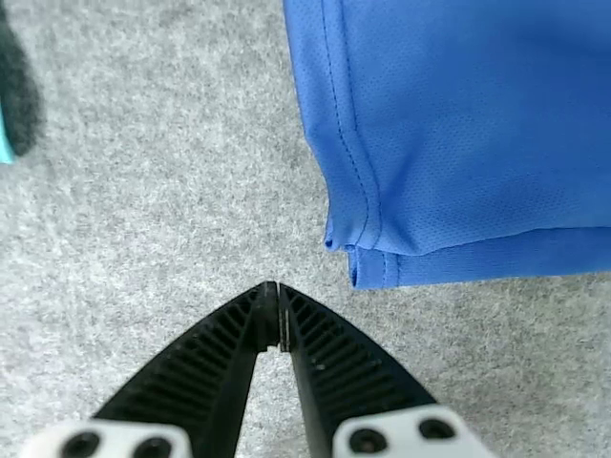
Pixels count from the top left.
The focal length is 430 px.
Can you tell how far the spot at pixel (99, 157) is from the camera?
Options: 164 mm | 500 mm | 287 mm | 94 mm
164 mm
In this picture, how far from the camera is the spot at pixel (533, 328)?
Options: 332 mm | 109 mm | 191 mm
191 mm
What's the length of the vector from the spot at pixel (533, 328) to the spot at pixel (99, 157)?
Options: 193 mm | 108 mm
193 mm
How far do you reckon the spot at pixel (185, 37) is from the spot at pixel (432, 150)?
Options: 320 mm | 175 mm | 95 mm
95 mm
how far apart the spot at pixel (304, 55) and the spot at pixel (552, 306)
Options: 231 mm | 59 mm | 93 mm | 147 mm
147 mm
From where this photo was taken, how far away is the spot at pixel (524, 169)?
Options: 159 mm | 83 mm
159 mm
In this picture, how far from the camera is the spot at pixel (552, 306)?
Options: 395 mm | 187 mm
187 mm
